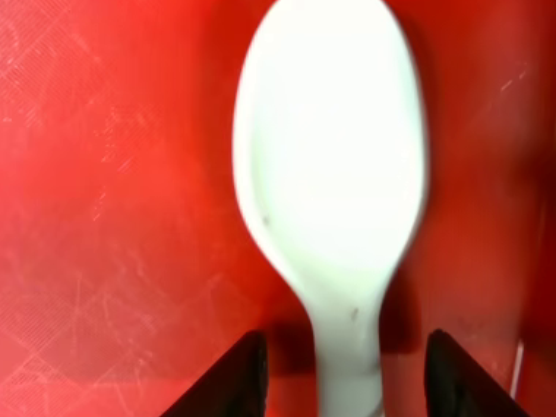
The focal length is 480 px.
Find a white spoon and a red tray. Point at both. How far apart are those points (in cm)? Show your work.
White spoon: pixel (329, 136), depth ≈ 8.3 cm
Red tray: pixel (28, 136), depth ≈ 8.3 cm
Offset across the image ≈ 5.3 cm
Depth offset = 8.3 - 8.3 = 0.0 cm
Total distance = √(offset across the image² + depth offset²) = √(5.3² + 0.0²) = 5.3 cm
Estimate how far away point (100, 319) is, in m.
0.093
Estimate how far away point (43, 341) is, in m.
0.092
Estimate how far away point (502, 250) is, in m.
0.101
